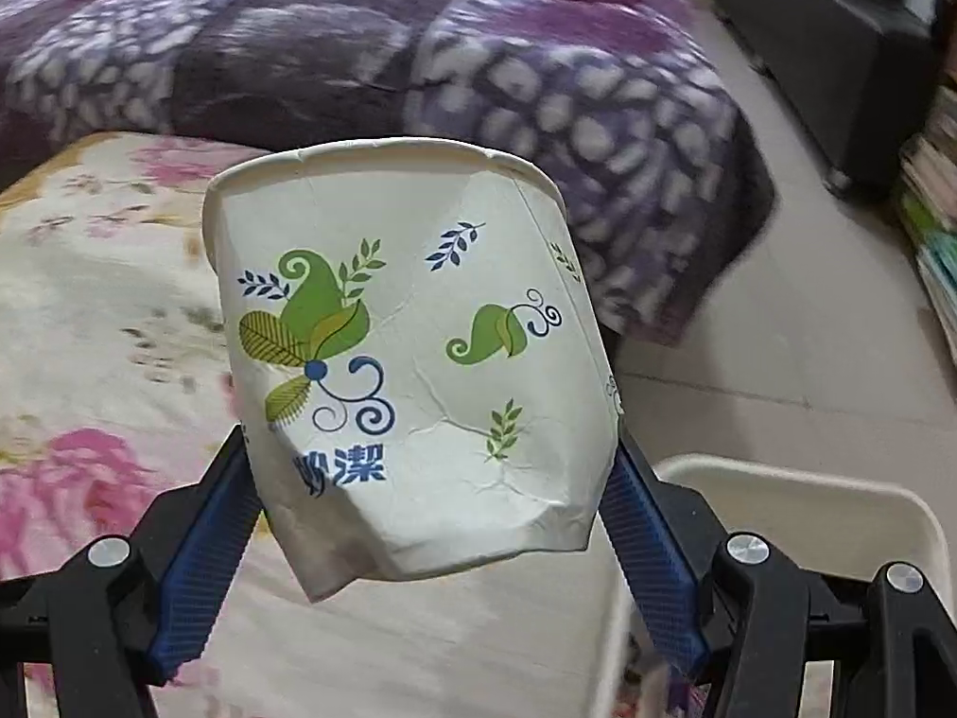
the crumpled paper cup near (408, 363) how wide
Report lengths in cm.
6.5 cm
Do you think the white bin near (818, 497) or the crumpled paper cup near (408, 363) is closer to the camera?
The crumpled paper cup
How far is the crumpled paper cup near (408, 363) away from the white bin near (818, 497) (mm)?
316 mm
